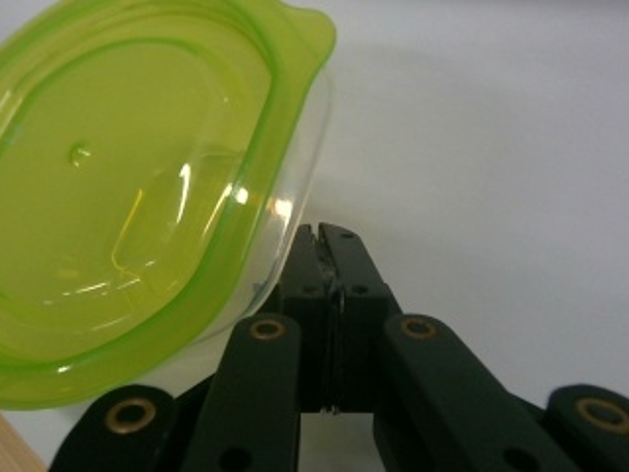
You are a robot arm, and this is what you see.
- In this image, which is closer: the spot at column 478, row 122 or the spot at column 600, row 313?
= spot at column 600, row 313
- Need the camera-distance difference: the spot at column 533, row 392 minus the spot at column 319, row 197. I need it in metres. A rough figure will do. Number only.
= -0.02
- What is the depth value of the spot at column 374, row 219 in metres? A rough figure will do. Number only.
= 0.13
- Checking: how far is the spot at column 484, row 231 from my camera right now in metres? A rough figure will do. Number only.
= 0.12
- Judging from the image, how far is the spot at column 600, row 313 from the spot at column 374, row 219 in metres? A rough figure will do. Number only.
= 0.06
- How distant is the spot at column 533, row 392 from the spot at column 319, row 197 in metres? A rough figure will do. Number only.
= 0.07
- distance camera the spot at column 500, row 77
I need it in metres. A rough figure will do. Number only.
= 0.14
